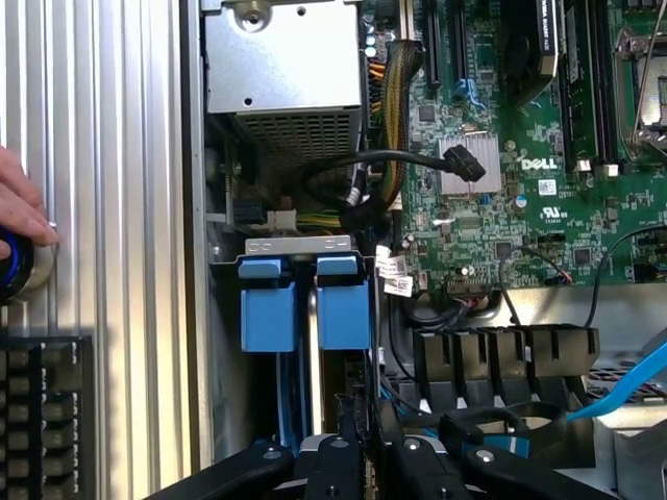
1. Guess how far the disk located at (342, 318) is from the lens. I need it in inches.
About 6.7 in.
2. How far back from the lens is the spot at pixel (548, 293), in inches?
About 12.7 in.
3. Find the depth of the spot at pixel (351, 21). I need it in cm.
About 16.7 cm.
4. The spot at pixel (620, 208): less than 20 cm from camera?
No.
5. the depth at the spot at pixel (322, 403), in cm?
About 17.6 cm.
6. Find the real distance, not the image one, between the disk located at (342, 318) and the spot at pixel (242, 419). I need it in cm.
About 8.2 cm.
